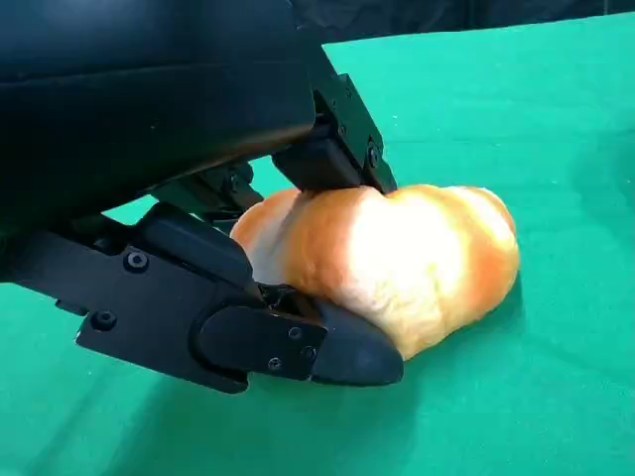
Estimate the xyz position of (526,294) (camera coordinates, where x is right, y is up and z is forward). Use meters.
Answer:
(0.083, -0.022, 0.159)

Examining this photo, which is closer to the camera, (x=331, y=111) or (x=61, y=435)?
(x=331, y=111)

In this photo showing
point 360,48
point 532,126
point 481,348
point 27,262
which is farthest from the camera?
point 360,48

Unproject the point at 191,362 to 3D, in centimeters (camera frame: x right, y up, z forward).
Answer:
(-2.8, -2.7, 8.4)

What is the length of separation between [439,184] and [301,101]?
0.510 ft

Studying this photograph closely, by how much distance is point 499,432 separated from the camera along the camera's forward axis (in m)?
0.126

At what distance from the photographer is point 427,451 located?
127 mm

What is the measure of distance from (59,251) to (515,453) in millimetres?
137

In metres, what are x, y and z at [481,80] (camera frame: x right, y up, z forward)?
(0.128, 0.129, 0.313)

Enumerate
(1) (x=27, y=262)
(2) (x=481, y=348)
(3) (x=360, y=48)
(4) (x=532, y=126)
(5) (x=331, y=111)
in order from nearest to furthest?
(1) (x=27, y=262) → (5) (x=331, y=111) → (2) (x=481, y=348) → (4) (x=532, y=126) → (3) (x=360, y=48)

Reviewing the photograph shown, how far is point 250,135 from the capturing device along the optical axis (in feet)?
0.248

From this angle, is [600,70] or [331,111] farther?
[600,70]

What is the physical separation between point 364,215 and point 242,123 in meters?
0.056

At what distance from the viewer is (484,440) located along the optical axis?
0.125 metres

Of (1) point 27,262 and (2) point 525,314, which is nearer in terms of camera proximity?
(1) point 27,262

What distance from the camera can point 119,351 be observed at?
0.078 metres

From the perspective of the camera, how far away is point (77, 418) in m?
0.165

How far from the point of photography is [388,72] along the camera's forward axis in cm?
36.3

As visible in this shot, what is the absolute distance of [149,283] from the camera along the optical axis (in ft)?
0.259

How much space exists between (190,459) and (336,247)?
0.098 meters

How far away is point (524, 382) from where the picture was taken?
0.442ft

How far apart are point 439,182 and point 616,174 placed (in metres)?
0.089
